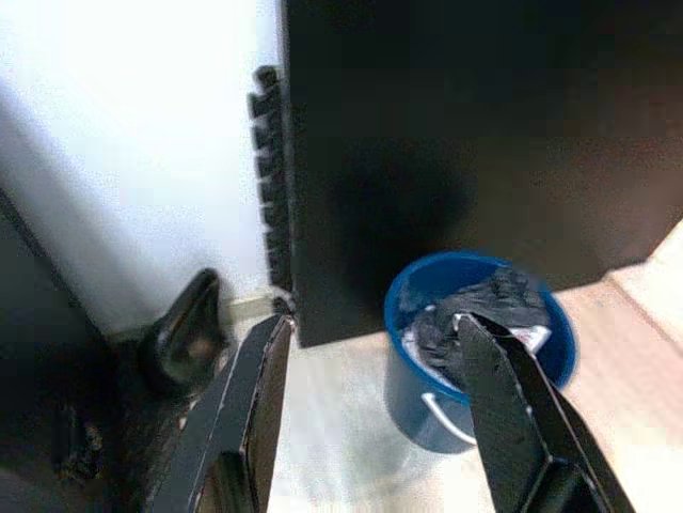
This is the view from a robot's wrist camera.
Q1. The spot at [379, 355] from the spot at [56, 440], distance in centimetres? Leave out the unit.
A1. 60.4

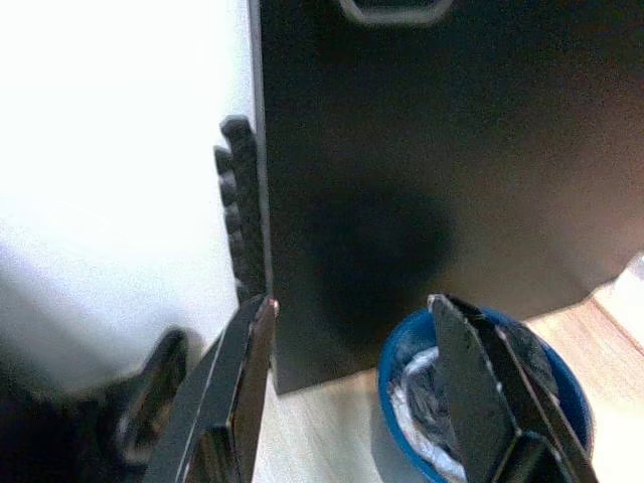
Q2. The spot at [515, 387] from the spot at [353, 78], distance in centimetres? Leave out the unit.
A2. 29.2

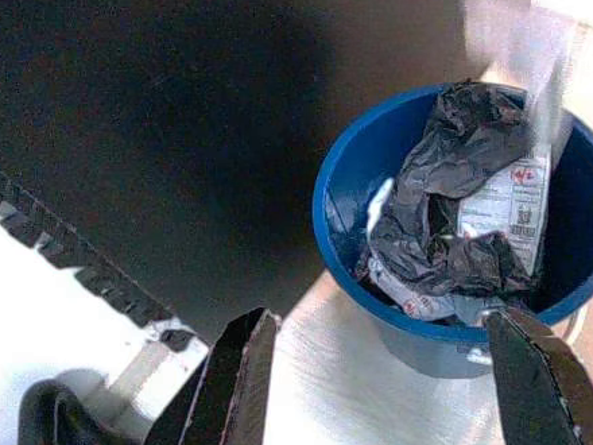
Q3. The spot at [528, 165] from the spot at [235, 358], distance in centimetres? Leave out the unit.
A3. 55.1

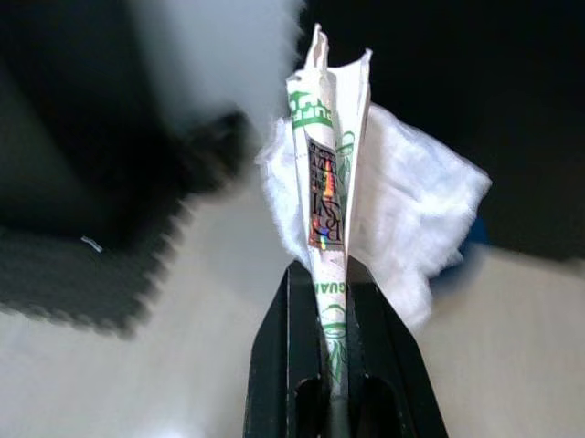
Q4. The spot at [369, 291] from the spot at [55, 264], distance in centimetres? Leave out the unit.
A4. 101.8

